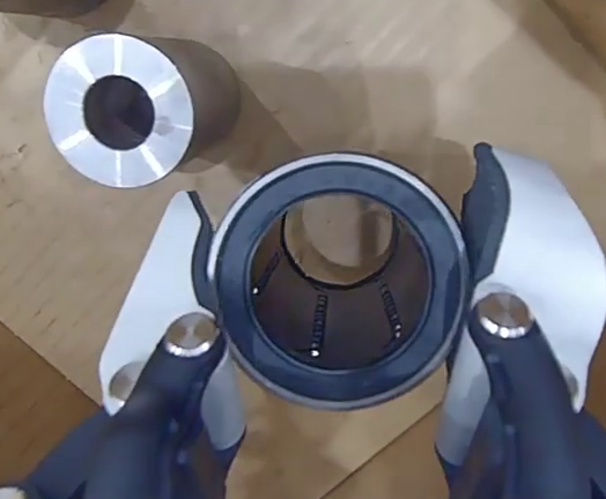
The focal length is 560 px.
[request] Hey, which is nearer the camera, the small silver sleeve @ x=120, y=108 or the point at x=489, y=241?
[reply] The point at x=489, y=241
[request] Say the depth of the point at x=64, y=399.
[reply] Roughly 8.5 inches
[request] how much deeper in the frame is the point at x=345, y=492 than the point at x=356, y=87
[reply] Roughly 1.7 inches
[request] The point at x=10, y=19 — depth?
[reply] Roughly 7.1 inches
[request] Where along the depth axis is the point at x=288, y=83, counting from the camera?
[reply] Roughly 6.9 inches
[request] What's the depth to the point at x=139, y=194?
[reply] Roughly 7.7 inches
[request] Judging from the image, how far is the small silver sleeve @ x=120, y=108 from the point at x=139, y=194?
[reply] Roughly 2.1 inches
